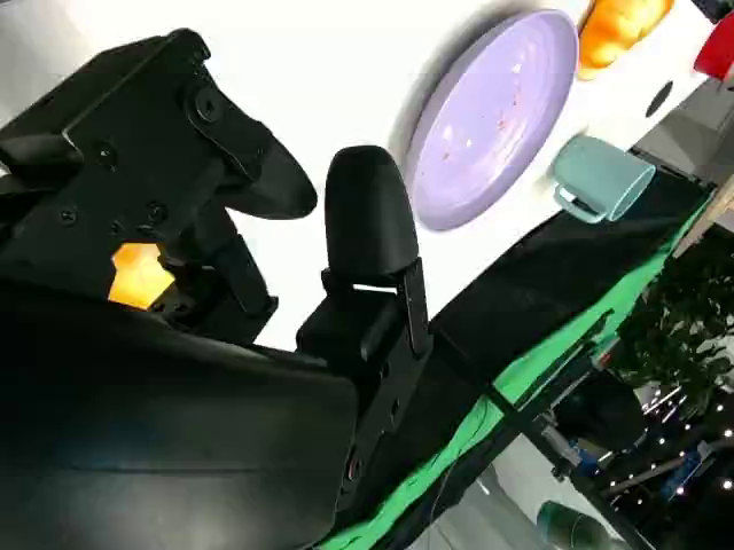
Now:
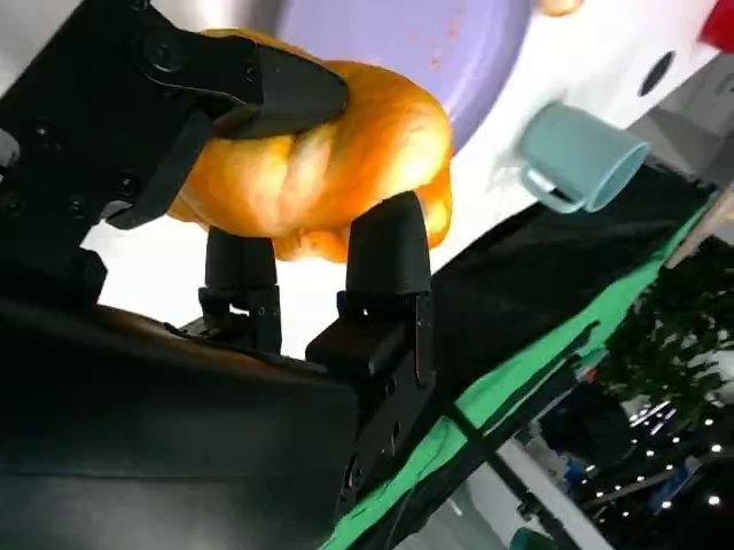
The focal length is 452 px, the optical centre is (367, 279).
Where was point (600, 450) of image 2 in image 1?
[614, 438]
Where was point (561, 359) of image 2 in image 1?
[579, 345]
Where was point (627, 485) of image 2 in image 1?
[640, 473]
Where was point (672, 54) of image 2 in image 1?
[672, 82]
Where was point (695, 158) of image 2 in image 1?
[696, 155]
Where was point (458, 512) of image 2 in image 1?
[485, 491]
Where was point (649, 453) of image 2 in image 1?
[661, 440]
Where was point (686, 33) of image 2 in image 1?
[684, 68]
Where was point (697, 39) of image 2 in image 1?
[693, 69]
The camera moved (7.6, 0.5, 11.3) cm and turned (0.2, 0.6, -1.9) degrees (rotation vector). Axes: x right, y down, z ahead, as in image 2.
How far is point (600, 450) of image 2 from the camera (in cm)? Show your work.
Match in image 1: (614, 438)
Lens distortion: small
With the camera's turn undone = (614, 438) rotated by (-0.2, -0.6, 1.9) degrees = (603, 447)
Disparity in x = 603 - 600 = 3 px, too small to triangulate
Depth ≈ 307.0 cm
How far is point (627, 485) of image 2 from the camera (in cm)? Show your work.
Match in image 1: (640, 473)
Lens distortion: small
With the camera's turn undone = (640, 473) rotated by (-0.2, -0.6, 1.9) degrees = (627, 482)
Disparity in y = 482 - 485 = -3 px, too small to triangulate
Depth ≈ 472.5 cm
